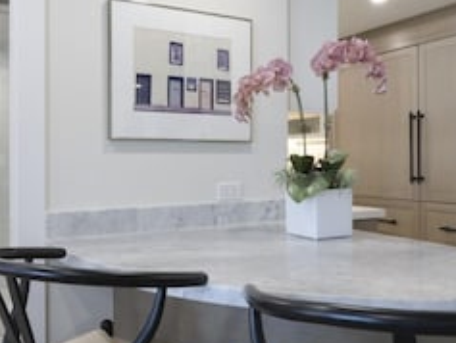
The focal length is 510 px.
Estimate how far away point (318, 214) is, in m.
1.751
